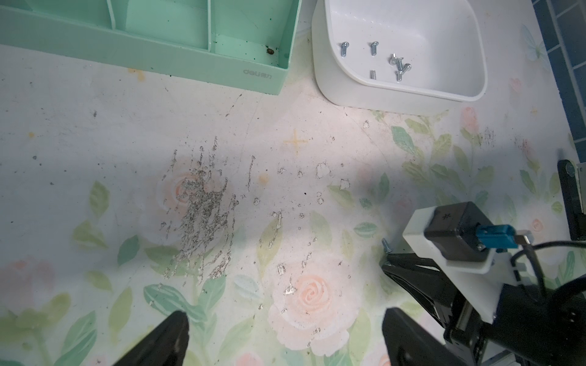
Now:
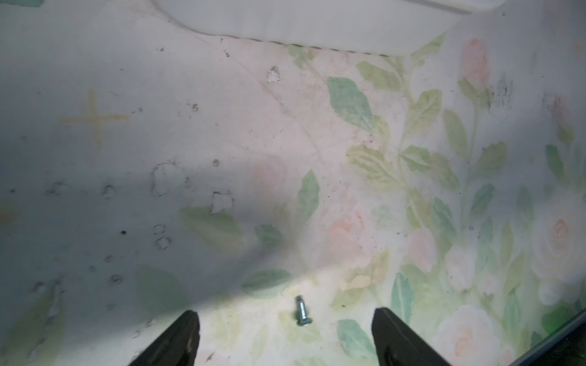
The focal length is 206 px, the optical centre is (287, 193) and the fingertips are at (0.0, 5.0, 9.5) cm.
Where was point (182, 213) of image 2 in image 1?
[328, 187]
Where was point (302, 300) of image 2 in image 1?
[385, 241]
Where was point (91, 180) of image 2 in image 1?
[293, 168]
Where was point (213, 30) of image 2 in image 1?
[343, 104]
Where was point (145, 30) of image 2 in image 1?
[314, 104]
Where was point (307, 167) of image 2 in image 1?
[383, 171]
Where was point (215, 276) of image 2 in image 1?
[342, 221]
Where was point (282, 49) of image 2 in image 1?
[370, 112]
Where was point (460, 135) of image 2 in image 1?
[463, 160]
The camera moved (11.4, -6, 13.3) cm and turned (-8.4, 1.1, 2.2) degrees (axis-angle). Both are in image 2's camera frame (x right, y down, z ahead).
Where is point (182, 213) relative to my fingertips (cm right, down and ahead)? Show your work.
In image 1: (328, 187)
Lens distortion: small
Without the rotation = (328, 187) rotated by (8.4, -1.1, -2.2) degrees = (324, 155)
Parallax in x = 324 - 182 = 142 px
Pixels from centre = 324 - 287 = 37 px
Depth = (focal length * move right - pixels from centre * move ahead) / parallax = (206 * 11.4 - 37 * 13.3) / 142 = (2348.4 - 492.1) / 142 = 1856.3 / 142 = 13.1 cm
Right of the camera = (x - centre x) * depth / focal length = (182 - 287) * 13.1 / 206 = -6.7 cm
Down from the camera = (y - centre y) * depth / focal length = (213 - 193) * 13.1 / 206 = 1.3 cm
From the fingertips = (right, down, depth) - fingertips = (-6.7, 1.3, 13.1) - (0.0, 5.0, 9.5) = (-6.7, -3.7, 3.6) cm
Between the fingers? no
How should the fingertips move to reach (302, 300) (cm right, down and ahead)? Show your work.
In image 1: (385, 241)
Lens distortion: small
Without the rotation = (385, 241) rotated by (8.4, -1.1, -2.2) degrees = (379, 206)
Parallax in y = 206 - 300 = -94 px
Pixels from centre = 206 - 193 = 13 px
Depth = (focal length * move down - pixels from centre * move ahead) / parallax = (206 * (-6) - 13 * 13.3) / (-94) = (-1236 - 172.9) / (-94) = -1408.9 / (-94) = 15.0 cm
Right of the camera: about 1.1 cm
Down from the camera: about 7.3 cm
From the fingertips = (right, down, depth) - fingertips = (1.1, 7.3, 15.0) - (0.0, 5.0, 9.5) = (1.1, 2.3, 5.5) cm
Between the fingers? no
